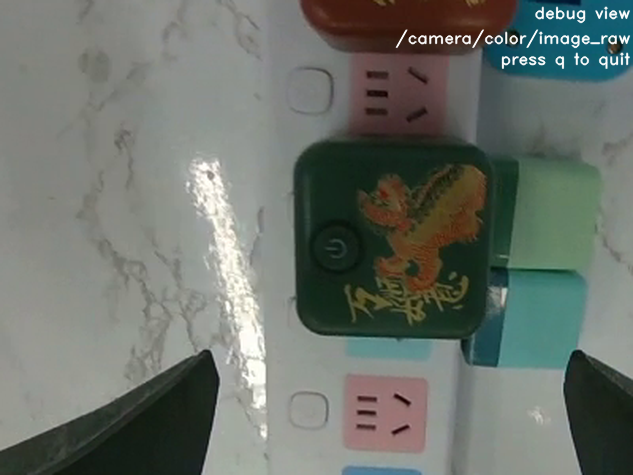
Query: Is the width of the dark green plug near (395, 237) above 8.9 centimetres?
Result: nope
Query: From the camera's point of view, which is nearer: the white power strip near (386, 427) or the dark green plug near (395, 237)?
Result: the dark green plug
